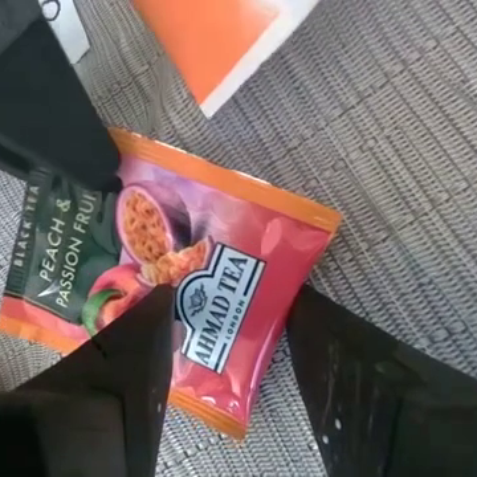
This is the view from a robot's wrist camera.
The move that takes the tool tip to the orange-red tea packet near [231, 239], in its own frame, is 0.2 cm to the left, 2.0 cm up and 0.0 cm back.
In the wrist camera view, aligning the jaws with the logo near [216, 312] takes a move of 0.5 cm to the left and 0.3 cm up.
